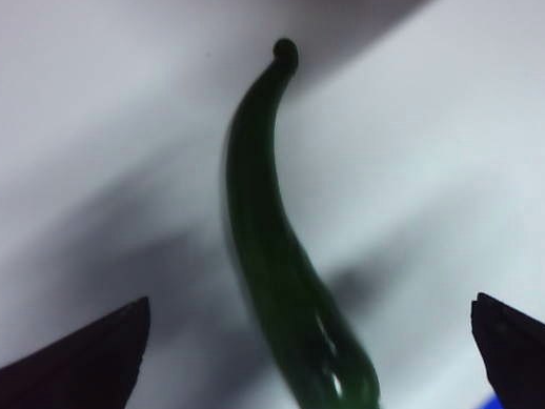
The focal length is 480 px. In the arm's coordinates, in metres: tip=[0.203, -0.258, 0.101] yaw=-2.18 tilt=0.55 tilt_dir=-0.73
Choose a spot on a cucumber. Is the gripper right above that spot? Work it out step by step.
Cucumber: at (285, 267)
Spot straight below the gripper: (304, 310)
Error right in the picture ~ -0.006 m
Error up in the picture ~ 0.016 m
Picture right, in the arm's axes = (cos(yaw), sin(yaw)) = (cos(-2.18), sin(-2.18)) = (-0.572, -0.820)
Picture up, in the arm's axes = (-sin(yaw), cos(yaw)) = (0.820, -0.572)
Move = error right * picture right + error up * picture up = -0.006 * (-0.572, -0.820) + 0.016 * (0.820, -0.572) = (0.017, -0.004) m
New position = tip + move = (0.203, -0.258) + (0.017, -0.004) = (0.220, -0.262) m
Distance to move = sqrt(0.017**2 + (-0.004)**2) = 0.017 m
Lined up (within 0.02 m)? 0.017 < 0.02, so yes
